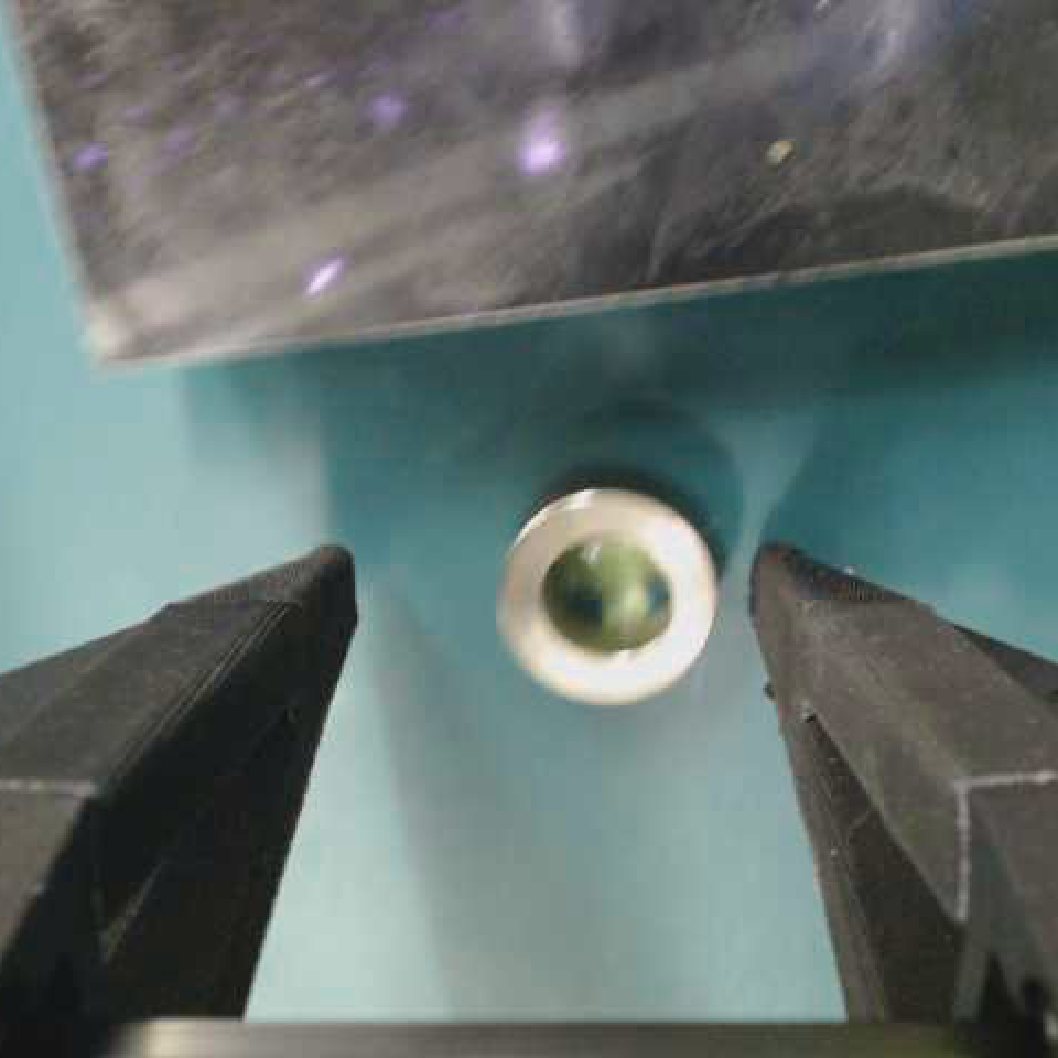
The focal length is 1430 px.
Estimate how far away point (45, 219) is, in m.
0.159
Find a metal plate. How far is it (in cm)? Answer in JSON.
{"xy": [633, 155], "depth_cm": 12.6}
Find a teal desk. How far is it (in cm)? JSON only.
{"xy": [525, 884], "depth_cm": 18.5}
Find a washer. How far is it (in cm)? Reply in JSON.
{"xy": [609, 598], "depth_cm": 16.7}
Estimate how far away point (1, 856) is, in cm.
8.2
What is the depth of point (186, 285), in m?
0.135
